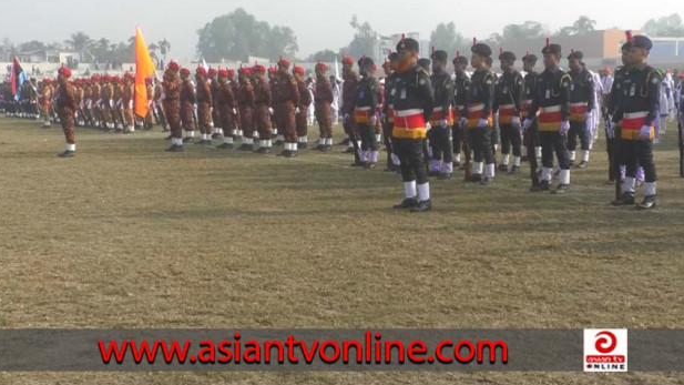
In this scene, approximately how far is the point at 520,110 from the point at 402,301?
26.2ft

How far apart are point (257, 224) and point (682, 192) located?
21.4ft

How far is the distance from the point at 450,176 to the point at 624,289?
24.4 ft

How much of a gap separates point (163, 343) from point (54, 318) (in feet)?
3.65

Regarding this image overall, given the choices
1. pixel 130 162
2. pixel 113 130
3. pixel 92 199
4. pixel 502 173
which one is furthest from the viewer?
pixel 113 130

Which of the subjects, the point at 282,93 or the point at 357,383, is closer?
the point at 357,383

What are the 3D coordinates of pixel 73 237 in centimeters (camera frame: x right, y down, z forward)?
(-310, 52, 841)

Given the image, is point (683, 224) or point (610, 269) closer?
point (610, 269)

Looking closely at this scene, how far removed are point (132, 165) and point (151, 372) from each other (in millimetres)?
12485

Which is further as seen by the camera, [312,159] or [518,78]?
[312,159]

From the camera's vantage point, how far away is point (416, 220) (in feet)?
30.1

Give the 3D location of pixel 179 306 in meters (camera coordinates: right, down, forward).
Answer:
(-1.26, 0.89, 5.65)

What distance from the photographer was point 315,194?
11526 millimetres

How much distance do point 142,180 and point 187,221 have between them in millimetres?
4732

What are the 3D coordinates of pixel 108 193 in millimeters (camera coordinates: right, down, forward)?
(-3849, 18, 11997)

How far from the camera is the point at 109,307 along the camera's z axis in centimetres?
566

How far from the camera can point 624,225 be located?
27.9 ft

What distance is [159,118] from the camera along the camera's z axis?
31754 millimetres

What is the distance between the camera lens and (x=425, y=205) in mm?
9759

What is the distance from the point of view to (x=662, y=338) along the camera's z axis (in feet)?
15.6

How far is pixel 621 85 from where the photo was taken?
32.3 feet

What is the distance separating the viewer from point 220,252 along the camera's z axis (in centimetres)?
753

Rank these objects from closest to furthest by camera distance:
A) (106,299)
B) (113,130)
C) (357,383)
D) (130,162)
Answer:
(357,383) → (106,299) → (130,162) → (113,130)
